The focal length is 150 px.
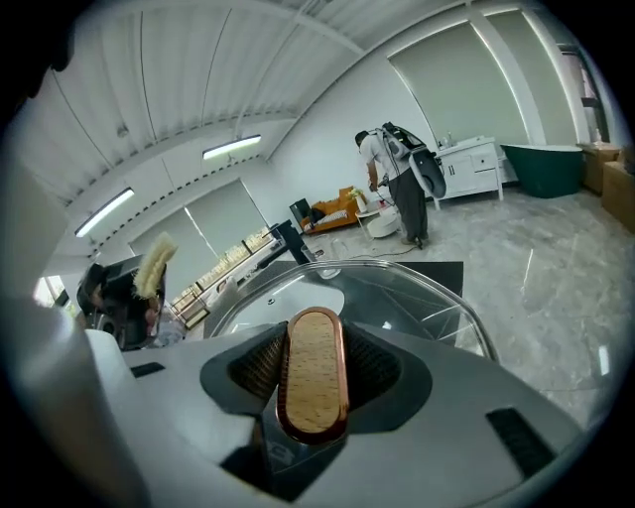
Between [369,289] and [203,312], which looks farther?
[203,312]

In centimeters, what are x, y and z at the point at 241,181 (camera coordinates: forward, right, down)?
(379.8, -215.2, -199.5)

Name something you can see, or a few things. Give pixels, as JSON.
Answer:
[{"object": "glass dome", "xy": [396, 294]}]

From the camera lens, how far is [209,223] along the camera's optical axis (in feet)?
11.241

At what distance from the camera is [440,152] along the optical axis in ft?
4.489

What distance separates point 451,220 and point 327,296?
1.997 m

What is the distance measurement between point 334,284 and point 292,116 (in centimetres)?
374.2

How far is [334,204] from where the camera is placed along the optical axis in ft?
10.953

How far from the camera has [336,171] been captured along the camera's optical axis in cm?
307.1

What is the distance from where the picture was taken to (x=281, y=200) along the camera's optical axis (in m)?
4.470

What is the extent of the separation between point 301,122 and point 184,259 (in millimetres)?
4341

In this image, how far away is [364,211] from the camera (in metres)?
1.950

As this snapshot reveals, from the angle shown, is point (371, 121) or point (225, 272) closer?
point (371, 121)

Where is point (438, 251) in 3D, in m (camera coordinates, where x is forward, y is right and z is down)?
(1.223, 1.169, 0.006)

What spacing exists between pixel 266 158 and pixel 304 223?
2461mm

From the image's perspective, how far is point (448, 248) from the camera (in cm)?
116.3

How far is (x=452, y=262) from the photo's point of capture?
21.5 cm

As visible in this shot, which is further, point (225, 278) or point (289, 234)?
point (225, 278)
